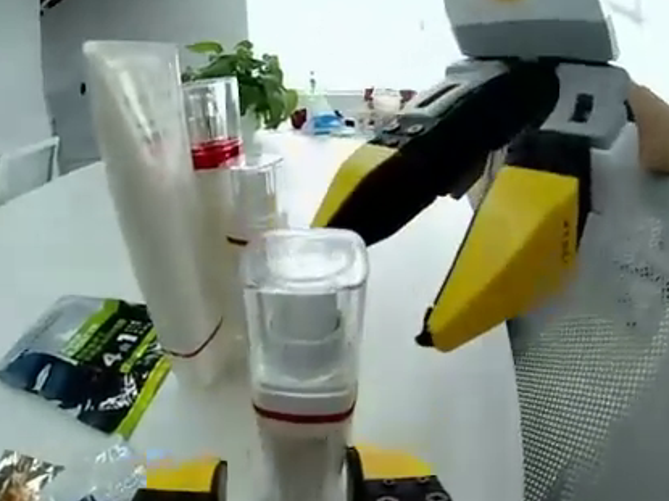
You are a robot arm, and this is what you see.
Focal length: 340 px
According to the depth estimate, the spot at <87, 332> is 20.7 centimetres from the camera.
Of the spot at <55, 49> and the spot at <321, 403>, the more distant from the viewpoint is the spot at <55, 49>.
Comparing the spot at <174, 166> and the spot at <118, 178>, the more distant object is the spot at <174, 166>.
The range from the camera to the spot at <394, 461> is 8.5 centimetres.
